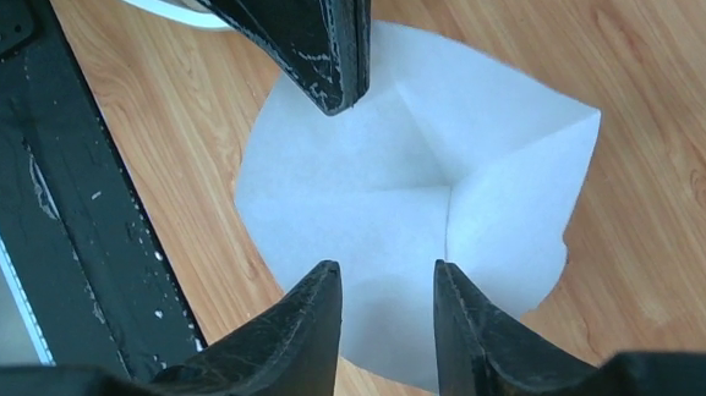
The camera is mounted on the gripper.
- find the forward offset of the paper at (426, 177) from the fingertips along the gripper's axis
Measure in m. Answer in JSON.
- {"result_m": 0.040}
- Give the lateral move that would center the gripper on the paper at (426, 177). Measure in m. Answer in JSON. Positive means right.
- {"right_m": 0.019}
